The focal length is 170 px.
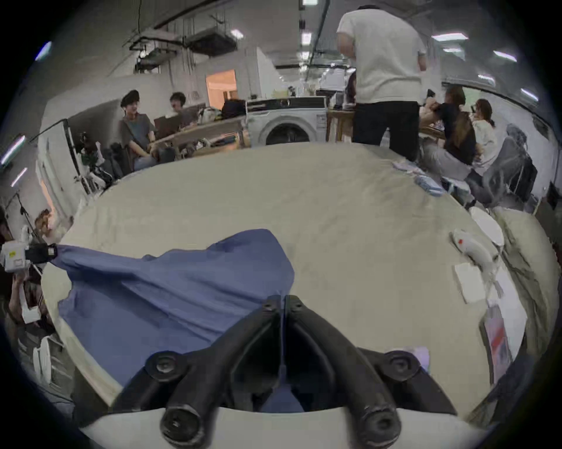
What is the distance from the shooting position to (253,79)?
4.178 metres

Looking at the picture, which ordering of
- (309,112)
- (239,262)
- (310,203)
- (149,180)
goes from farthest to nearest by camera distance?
(309,112)
(149,180)
(310,203)
(239,262)

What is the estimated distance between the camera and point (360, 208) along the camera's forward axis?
36.3 centimetres

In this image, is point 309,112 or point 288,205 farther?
point 309,112

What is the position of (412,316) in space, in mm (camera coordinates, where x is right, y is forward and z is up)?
(189, 165, -133)

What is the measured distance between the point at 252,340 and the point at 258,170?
585mm

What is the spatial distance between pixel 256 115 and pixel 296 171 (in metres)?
0.854

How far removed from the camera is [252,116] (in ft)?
3.535

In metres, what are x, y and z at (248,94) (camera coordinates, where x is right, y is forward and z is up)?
(-1.125, 4.546, 4.491)

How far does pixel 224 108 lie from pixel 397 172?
1.318 m

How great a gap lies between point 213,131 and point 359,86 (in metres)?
1.133

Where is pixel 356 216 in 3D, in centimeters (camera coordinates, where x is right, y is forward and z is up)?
(16.6, 34.3, 1.9)

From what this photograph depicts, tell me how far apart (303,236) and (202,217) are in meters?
0.253

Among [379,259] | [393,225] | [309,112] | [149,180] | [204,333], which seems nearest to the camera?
[204,333]

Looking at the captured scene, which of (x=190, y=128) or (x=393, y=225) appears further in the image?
(x=190, y=128)

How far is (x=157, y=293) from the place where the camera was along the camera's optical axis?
6.65 inches

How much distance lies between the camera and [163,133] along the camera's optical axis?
112.0cm

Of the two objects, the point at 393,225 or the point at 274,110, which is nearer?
the point at 393,225

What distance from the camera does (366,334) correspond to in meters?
0.165

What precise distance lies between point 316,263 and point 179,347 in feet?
0.755

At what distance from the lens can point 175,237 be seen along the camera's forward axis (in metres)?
0.335

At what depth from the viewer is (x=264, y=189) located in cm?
46.3

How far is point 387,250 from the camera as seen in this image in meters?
0.264
